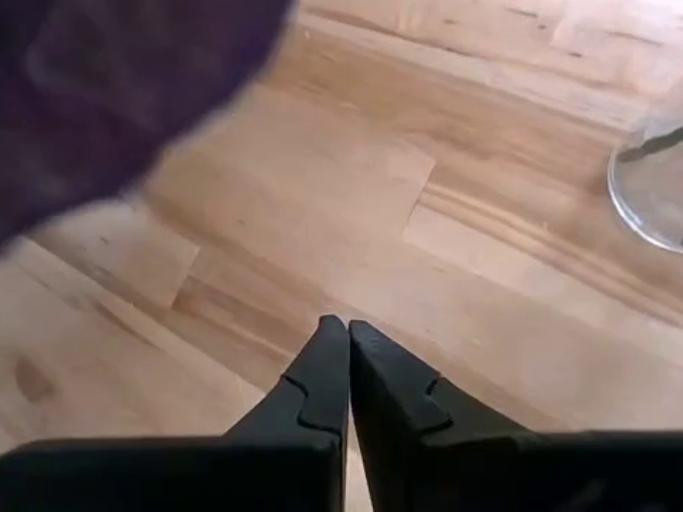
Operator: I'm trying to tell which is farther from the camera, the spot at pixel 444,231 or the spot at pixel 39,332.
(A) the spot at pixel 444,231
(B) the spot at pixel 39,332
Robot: B
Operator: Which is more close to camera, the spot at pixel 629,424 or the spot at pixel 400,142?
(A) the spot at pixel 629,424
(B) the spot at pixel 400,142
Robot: A
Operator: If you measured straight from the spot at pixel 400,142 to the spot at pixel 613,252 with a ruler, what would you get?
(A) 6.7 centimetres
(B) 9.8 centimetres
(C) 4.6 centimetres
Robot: B
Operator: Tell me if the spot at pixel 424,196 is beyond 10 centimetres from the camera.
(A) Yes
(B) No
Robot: A
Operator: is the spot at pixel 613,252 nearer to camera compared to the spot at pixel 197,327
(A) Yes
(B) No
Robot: A
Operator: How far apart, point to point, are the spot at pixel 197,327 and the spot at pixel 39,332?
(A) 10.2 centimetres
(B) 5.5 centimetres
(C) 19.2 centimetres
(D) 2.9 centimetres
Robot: A
